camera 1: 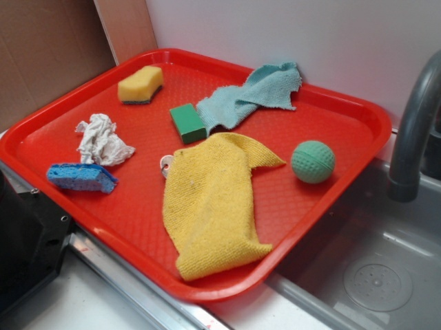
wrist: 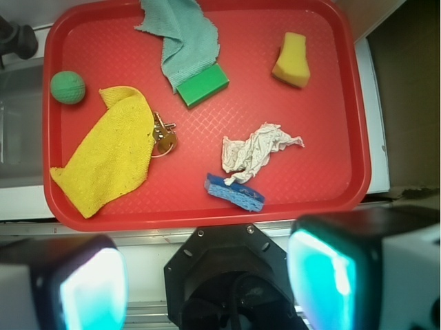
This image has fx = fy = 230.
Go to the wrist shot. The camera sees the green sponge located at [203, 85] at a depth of 0.299 metres.
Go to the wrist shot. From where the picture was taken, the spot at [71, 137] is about 0.304 metres away.
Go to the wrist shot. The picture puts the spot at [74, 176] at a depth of 0.287 metres.
